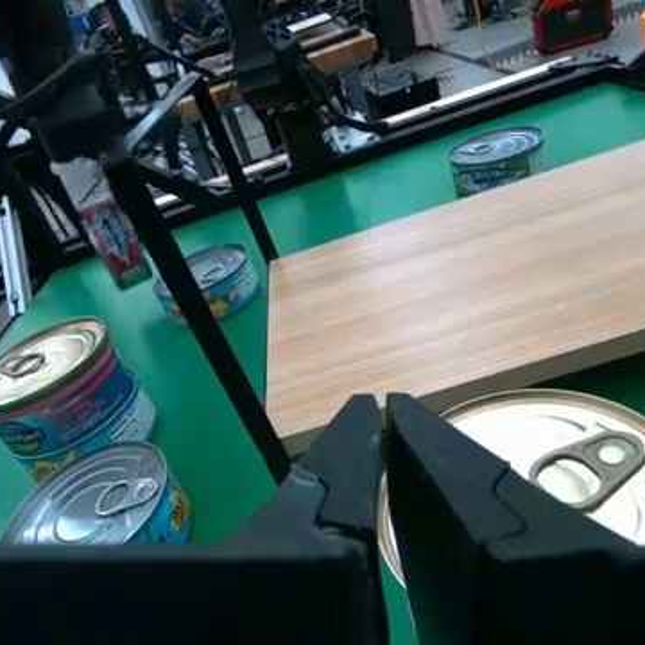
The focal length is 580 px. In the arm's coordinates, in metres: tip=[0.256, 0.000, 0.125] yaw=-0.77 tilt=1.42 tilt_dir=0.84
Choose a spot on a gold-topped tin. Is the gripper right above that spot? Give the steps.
Gold-topped tin: pixel (576, 475)
Going straight down, the gripper lands: below the image
Gap right in the image ≈ 0.043 m
Gap up in the image ≈ 0.030 m
Image right, in the arm's axes = (cos(yaw), sin(yaw)) = (cos(-0.77), sin(-0.77)) = (0.718, -0.696)
Image up, in the arm's axes = (-sin(yaw), cos(yaw)) = (0.696, 0.718)
Move = gap right × image right + gap up × image up = 0.043 × (0.718, -0.696) + 0.030 × (0.696, 0.718) = (0.052, -0.008) m
Target = tip + move = (0.256, 0.000) + (0.052, -0.008) = (0.308, -0.008) m
Distance to move = √(0.052² + (-0.008)²) = 0.053 m
Lined up (within 0.02 m)? 0.053 ≥ 0.02, so no
